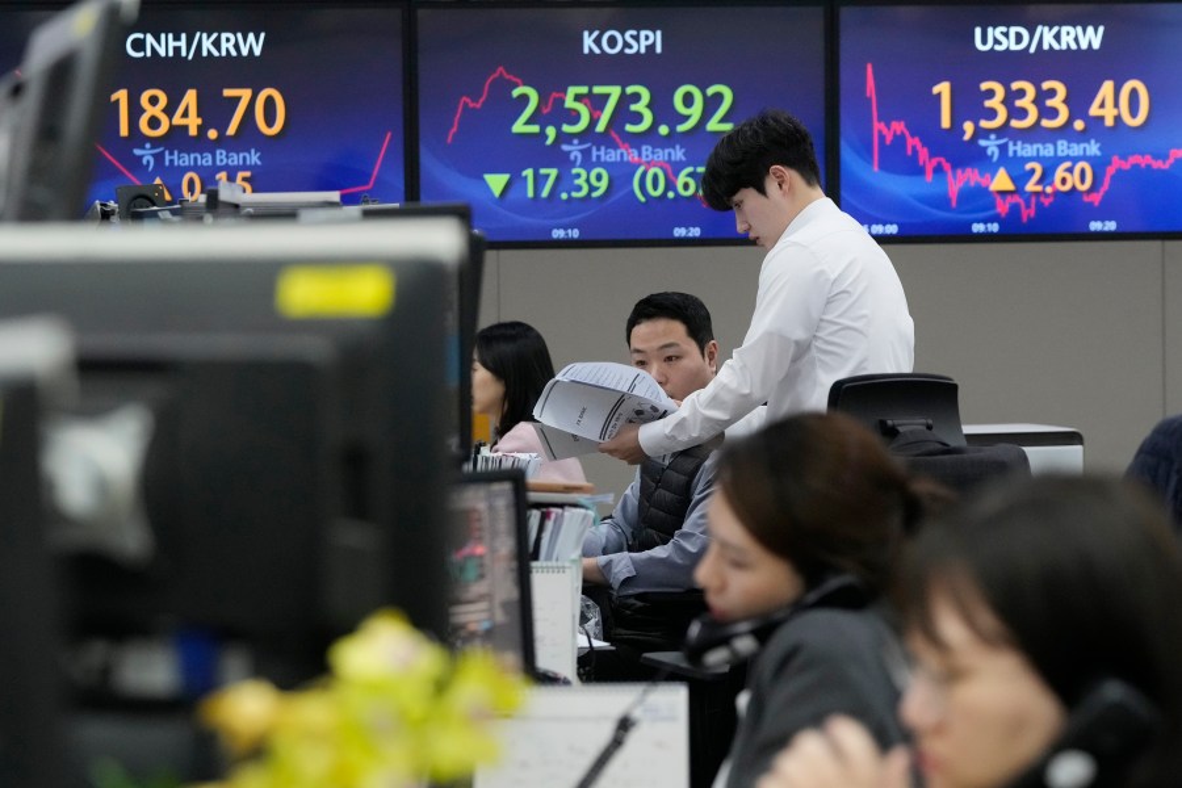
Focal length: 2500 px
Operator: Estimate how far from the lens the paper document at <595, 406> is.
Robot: 4.6 m
